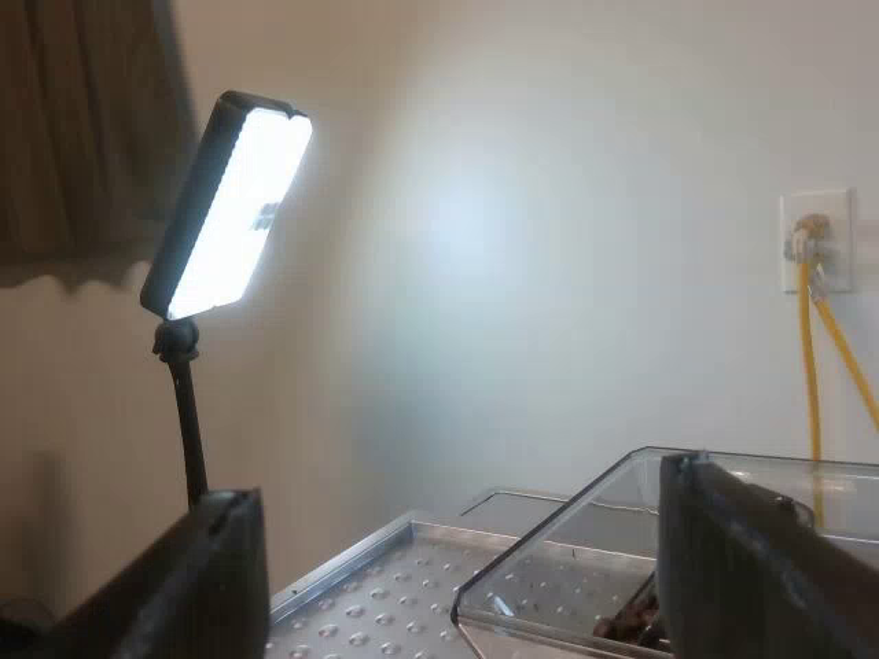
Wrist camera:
1. What is the length of the lit light panel at its widest or tallest, whichever is longer?
about 29.4 cm
2. How far do you reckon the lit light panel @ (231,206) is from the wall outlet @ (812,242)?
about 69.4 cm
3. Which is the closer of the two, the dark curtain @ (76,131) or the lit light panel?
the lit light panel
